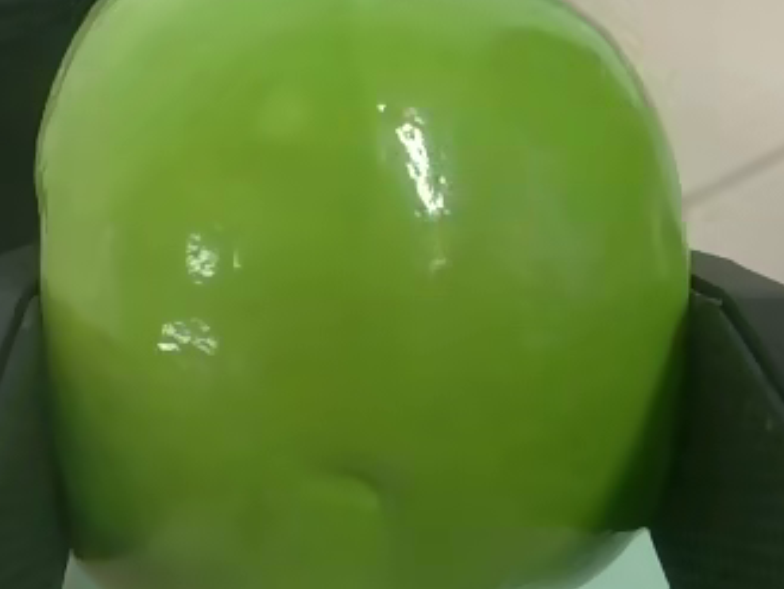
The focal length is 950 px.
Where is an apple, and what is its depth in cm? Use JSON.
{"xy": [365, 265], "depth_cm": 6.9}
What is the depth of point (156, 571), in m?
0.078
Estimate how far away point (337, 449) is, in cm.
7.1
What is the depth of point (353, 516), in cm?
7.3
